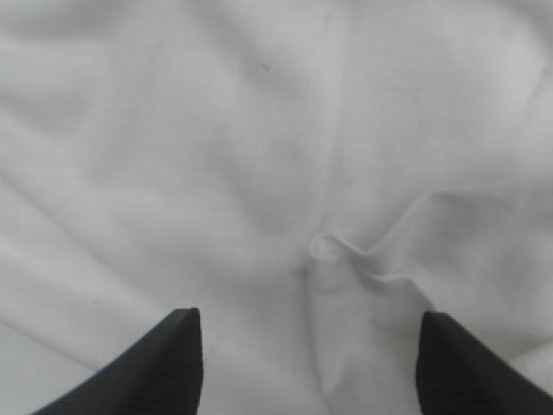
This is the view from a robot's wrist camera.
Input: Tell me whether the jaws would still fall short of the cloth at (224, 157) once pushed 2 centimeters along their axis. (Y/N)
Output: Y
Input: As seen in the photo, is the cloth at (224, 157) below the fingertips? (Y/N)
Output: N
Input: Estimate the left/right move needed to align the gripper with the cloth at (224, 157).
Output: left: 2.7 centimeters
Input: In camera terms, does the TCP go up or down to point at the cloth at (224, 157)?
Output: up
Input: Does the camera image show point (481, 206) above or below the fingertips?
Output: above
